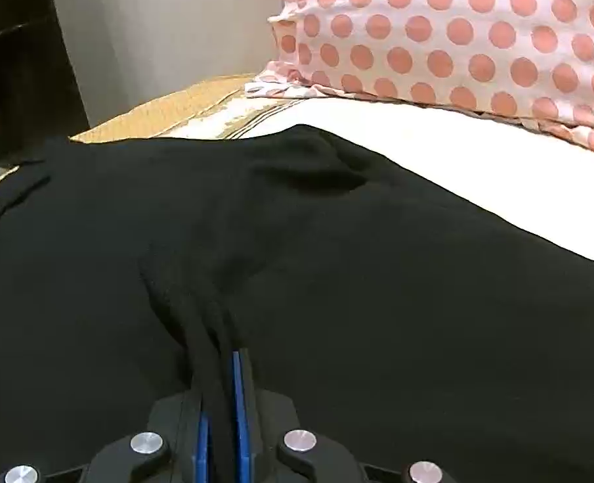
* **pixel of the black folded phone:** no black folded phone in view
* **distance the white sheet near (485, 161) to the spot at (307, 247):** 19 centimetres
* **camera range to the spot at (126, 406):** 13 centimetres
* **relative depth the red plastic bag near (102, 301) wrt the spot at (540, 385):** can't see any red plastic bag
